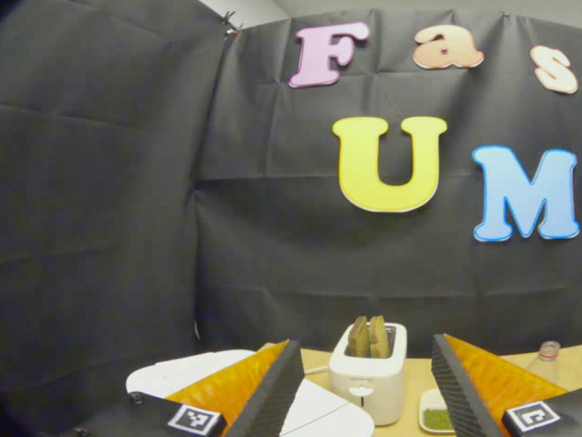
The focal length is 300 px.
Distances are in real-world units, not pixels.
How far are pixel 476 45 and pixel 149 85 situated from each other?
1163mm

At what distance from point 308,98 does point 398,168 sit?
1.441ft

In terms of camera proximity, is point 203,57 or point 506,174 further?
point 203,57

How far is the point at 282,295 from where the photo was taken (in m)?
0.94

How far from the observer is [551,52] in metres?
0.56

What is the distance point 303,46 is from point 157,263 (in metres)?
1.07

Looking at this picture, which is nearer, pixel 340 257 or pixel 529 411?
pixel 529 411

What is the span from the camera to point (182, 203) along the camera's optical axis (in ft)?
3.42

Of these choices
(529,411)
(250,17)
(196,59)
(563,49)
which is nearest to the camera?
(529,411)

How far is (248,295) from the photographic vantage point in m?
0.99

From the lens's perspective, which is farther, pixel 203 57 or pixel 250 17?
pixel 250 17

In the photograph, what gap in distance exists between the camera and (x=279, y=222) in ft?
3.14

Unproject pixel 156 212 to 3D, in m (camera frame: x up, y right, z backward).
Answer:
(0.021, -0.471, -0.943)

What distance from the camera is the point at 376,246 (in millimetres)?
833

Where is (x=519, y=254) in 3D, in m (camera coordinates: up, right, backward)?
(-0.122, 0.624, -0.628)

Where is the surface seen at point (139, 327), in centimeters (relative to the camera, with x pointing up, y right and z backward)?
(-39.3, -52.5, -82.1)

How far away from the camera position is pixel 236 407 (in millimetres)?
87

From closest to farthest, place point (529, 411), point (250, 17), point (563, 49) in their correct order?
point (529, 411) < point (563, 49) < point (250, 17)

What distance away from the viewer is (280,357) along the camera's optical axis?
132 mm

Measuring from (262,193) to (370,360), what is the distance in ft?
2.30

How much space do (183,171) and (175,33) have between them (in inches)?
25.80

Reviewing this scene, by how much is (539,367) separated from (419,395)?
277 millimetres

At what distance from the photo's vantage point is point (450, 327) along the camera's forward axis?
71.5 cm
